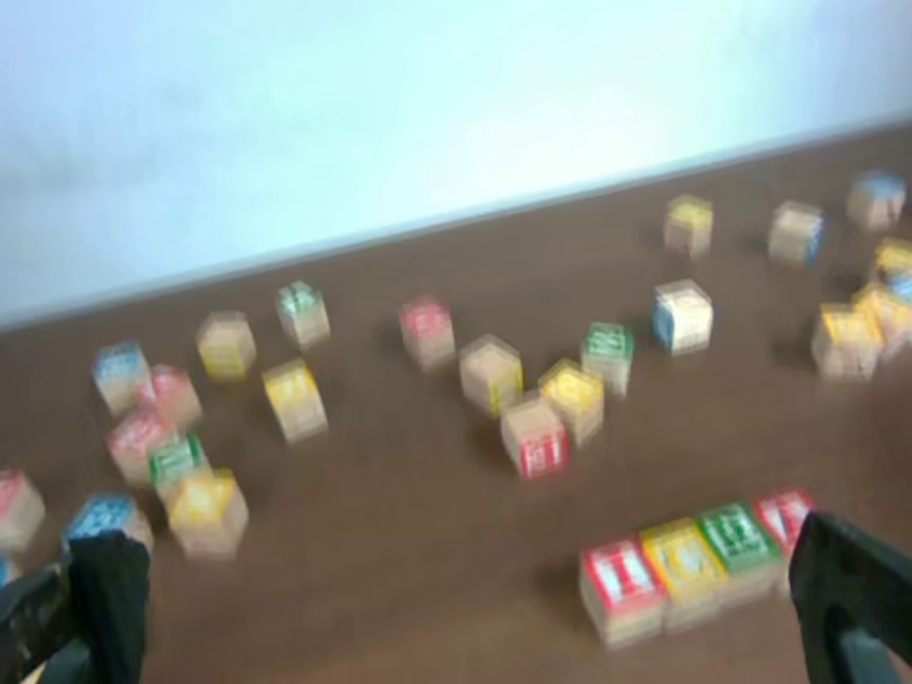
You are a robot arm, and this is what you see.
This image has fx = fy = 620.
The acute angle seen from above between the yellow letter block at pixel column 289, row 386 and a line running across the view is 64 degrees.
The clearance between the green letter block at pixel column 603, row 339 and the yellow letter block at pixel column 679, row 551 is 113 mm.
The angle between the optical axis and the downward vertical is 52 degrees.
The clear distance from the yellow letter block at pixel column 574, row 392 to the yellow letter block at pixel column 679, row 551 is 74 mm.
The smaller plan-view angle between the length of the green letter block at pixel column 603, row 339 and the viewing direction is 15 degrees.
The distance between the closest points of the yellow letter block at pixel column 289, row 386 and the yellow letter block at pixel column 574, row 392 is 150 mm.
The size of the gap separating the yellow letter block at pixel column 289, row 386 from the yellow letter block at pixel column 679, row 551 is 222 mm.
